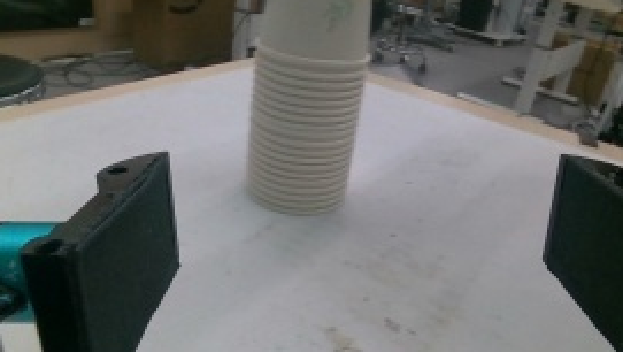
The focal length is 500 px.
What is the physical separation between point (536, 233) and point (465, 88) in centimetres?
287.8

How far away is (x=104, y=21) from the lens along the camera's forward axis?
2.665 m

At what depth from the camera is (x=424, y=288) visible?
27.7 centimetres

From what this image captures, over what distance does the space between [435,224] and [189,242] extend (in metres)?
0.164

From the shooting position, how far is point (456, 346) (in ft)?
0.791

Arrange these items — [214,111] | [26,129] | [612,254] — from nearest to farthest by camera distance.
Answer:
1. [612,254]
2. [26,129]
3. [214,111]

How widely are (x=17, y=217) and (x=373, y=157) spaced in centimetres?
26.7

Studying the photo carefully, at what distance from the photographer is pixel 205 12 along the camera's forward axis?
2.577 meters

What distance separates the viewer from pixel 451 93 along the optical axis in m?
2.898

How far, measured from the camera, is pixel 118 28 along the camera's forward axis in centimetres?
274.0

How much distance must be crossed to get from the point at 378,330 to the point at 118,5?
284.8 centimetres

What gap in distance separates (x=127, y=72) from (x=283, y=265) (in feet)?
8.079

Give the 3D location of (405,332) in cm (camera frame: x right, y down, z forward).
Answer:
(4.6, 7.7, 24.5)

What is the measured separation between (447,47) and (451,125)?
3721mm

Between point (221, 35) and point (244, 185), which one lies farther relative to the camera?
point (221, 35)

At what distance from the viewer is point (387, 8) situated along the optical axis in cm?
371.4

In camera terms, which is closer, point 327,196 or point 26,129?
point 327,196

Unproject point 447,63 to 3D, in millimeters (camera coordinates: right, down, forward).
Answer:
(979, -813, 3588)

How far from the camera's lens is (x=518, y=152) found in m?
0.487

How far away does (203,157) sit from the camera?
1.268ft

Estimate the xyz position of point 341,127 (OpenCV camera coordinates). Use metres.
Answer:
(0.019, -0.030, 0.311)

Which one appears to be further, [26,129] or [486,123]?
[486,123]

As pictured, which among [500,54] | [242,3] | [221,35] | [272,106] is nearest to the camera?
[272,106]
